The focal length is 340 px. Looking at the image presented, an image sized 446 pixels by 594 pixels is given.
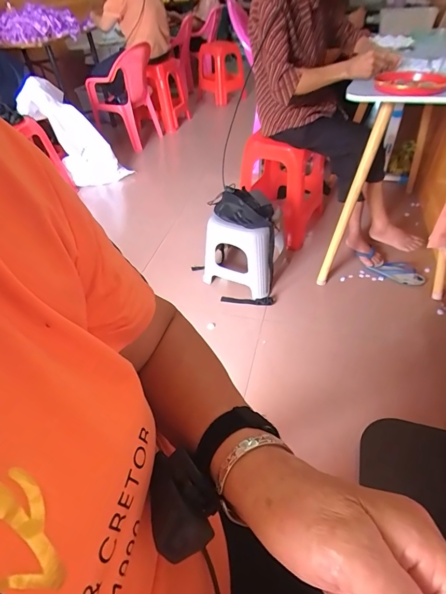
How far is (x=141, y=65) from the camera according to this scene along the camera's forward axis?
7.672ft

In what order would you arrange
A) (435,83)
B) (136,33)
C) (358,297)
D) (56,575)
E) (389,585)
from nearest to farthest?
(389,585) → (56,575) → (435,83) → (358,297) → (136,33)

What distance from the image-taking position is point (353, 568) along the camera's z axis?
0.452ft

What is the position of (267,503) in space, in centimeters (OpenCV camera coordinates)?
(2.3, 10.5, 17.4)

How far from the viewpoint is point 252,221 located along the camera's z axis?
1281 mm

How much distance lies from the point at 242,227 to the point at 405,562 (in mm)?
1216

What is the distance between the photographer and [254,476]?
0.191 m

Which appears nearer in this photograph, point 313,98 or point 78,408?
point 78,408

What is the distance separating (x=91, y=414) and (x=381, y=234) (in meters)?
1.579

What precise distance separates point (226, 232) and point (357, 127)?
624mm

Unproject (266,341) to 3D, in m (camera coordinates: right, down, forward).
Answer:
(0.176, 0.178, 1.373)

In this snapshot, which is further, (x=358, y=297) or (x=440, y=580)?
(x=358, y=297)

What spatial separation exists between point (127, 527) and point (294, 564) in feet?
0.307

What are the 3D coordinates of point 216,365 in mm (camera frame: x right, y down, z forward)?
(-6, 62, 314)

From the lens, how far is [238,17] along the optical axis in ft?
5.326

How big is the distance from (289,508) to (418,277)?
1.564 meters

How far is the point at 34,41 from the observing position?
6.711 ft

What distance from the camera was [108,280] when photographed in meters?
0.228

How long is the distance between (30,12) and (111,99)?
61.7 cm

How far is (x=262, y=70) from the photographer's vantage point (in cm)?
119.6

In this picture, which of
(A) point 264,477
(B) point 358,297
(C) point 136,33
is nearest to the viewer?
(A) point 264,477

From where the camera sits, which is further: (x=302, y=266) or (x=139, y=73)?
(x=139, y=73)

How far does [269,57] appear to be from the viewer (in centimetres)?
117.5
